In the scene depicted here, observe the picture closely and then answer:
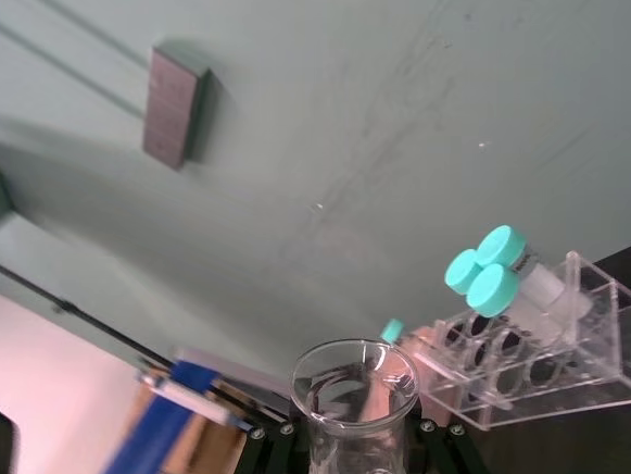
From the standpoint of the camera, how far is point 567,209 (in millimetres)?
673

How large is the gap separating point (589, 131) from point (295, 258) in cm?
67.8

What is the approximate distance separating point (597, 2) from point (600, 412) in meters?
0.440

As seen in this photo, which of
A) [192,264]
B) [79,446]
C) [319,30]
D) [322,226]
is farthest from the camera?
[79,446]

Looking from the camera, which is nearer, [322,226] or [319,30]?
[319,30]

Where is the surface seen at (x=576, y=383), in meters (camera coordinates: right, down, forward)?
(0.178, 0.100, 0.285)

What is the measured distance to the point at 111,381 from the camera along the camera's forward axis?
2.115 meters

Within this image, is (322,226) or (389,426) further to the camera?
(322,226)

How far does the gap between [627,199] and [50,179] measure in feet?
4.484

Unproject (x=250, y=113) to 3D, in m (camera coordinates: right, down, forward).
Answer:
(-0.118, -0.224, 0.779)

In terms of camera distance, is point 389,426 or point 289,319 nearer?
point 389,426

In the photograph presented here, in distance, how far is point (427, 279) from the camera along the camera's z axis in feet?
3.073

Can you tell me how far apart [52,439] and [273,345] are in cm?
127.6

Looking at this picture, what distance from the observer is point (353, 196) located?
0.835 m

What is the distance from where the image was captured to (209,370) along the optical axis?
0.662m

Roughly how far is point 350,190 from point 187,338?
1267 mm

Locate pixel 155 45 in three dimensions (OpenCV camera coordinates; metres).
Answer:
(-0.275, -0.331, 0.739)

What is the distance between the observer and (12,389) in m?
1.957

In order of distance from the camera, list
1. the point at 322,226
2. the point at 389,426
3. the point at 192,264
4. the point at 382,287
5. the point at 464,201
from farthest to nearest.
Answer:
the point at 192,264 → the point at 382,287 → the point at 322,226 → the point at 464,201 → the point at 389,426

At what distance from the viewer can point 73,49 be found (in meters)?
0.818

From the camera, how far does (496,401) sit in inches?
13.68

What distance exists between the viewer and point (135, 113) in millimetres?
892

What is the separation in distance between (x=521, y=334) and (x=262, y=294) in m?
1.037
